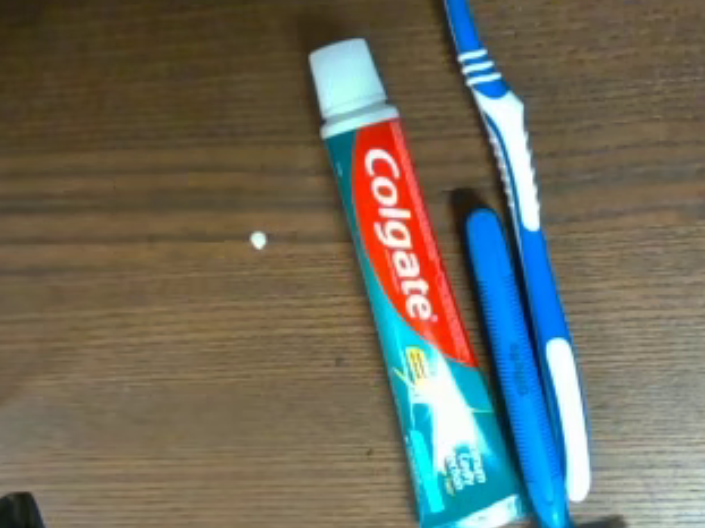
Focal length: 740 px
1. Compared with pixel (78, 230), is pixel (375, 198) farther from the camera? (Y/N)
N.
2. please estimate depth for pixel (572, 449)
8 inches.
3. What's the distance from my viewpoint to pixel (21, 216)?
9 inches.
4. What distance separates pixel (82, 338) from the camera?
9 inches.
